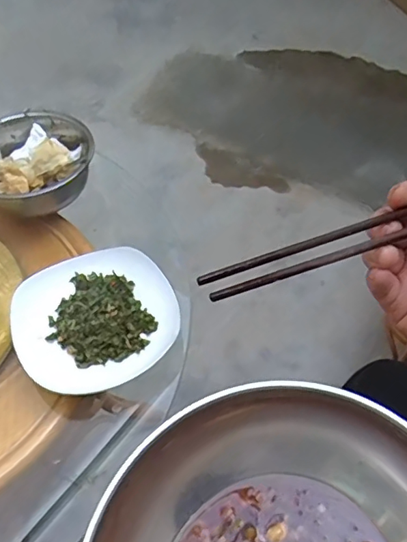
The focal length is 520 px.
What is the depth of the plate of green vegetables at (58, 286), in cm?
63.1
